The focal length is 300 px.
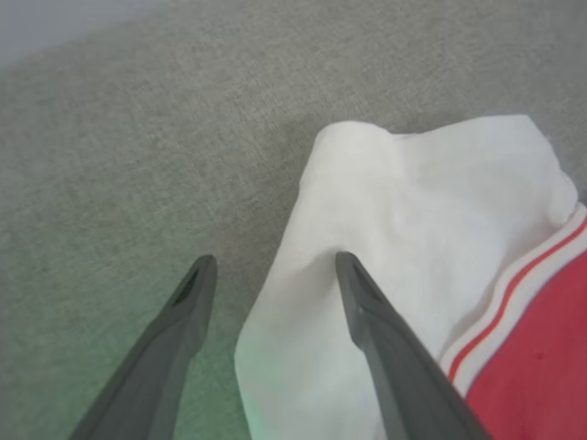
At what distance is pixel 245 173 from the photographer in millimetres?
131

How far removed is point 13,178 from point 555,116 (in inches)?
10.83

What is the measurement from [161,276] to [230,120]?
2.93 inches

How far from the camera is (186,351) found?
0.07m

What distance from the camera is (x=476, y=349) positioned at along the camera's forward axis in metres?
0.13

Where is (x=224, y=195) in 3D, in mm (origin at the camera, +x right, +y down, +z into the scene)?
(-30, -11, 128)

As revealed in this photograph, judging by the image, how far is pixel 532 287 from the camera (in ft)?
0.45

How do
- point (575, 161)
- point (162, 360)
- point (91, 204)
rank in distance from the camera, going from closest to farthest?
point (162, 360), point (91, 204), point (575, 161)

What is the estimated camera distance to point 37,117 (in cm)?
12.1

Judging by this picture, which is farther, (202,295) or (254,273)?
(254,273)

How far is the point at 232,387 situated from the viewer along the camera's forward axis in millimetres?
118

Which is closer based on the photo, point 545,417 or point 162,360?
point 162,360

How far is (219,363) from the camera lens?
0.12m

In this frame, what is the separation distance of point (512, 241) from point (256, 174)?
0.12 metres

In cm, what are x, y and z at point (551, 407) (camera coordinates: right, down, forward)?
(11.6, 8.5, 13.4)

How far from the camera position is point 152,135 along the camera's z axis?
0.13 m

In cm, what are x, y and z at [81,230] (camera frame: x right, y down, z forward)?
(-8.6, 0.4, 11.7)

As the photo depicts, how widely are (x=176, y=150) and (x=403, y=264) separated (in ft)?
0.35

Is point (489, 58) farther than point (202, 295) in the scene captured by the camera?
Yes

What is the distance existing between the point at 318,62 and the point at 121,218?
11.8cm

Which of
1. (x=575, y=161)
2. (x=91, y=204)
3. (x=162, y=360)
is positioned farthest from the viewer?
(x=575, y=161)

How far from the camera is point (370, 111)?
14.7cm

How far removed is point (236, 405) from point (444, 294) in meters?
0.10
